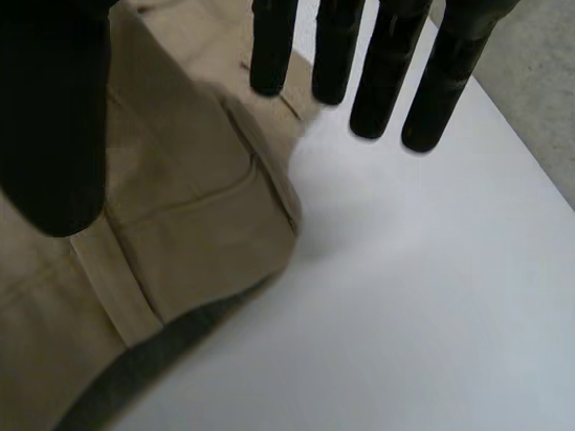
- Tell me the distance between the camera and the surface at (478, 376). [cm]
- 34.4 centimeters
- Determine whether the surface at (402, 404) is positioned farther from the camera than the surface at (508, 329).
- Nope
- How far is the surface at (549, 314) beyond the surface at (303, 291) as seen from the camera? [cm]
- 7.9 centimeters
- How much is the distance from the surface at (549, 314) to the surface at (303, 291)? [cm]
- 24.9 centimeters
